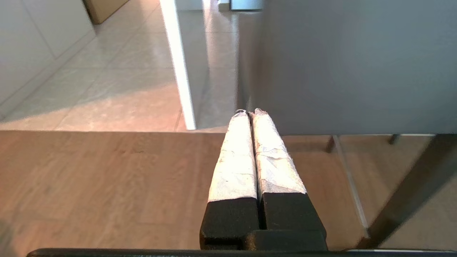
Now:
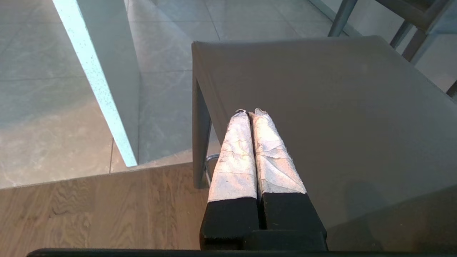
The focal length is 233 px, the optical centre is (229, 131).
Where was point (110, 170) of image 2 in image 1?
[175, 130]
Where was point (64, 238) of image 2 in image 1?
[138, 167]
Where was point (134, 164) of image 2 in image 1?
[193, 128]
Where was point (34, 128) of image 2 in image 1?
[130, 98]
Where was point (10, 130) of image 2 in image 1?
[116, 98]
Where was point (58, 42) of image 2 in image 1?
[154, 45]
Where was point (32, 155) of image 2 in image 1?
[127, 114]
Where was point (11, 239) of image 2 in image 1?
[108, 161]
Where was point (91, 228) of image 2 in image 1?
[156, 164]
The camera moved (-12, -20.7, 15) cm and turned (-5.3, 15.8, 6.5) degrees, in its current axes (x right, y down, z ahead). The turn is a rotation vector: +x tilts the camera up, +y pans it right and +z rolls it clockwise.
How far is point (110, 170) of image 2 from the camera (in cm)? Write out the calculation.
Same point in image 1: (175, 130)
Lens distortion: small
With the camera's turn undone = (175, 130) rotated by (5.3, -15.8, -6.5) degrees = (99, 118)
Disparity in y = 118 - 170 = -52 px
Pixels from centre = 118 - 131 = -13 px
Depth = (focal length * move down - pixels from centre * move ahead) / disparity = (233 * (-20.7) - (-13) * 15) / (-52) = (-4823.1 - (-195)) / (-52) = -4628.1 / (-52) = 89.0 cm
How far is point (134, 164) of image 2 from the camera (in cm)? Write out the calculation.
Same point in image 1: (193, 128)
Lens distortion: small
With the camera's turn undone = (193, 128) rotated by (5.3, -15.8, -6.5) degrees = (121, 113)
Disparity in y = 113 - 164 = -51 px
Pixels from centre = 113 - 131 = -18 px
Depth = (focal length * move down - pixels from centre * move ahead) / disparity = (233 * (-20.7) - (-18) * 15) / (-51) = (-4823.1 - (-270)) / (-51) = -4553.1 / (-51) = 89.3 cm
